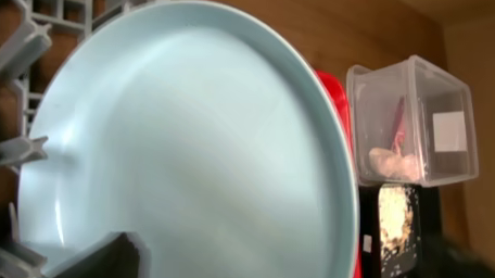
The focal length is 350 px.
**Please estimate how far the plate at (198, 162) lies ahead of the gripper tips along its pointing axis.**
Around 80 millimeters to go.

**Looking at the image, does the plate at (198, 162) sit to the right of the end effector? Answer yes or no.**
No.

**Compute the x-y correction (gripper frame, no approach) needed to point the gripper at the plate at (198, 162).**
It's 43 millimeters to the left and 22 millimeters down in the gripper's frame.

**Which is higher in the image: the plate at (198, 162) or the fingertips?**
In the image, the plate at (198, 162) appears higher than the fingertips.

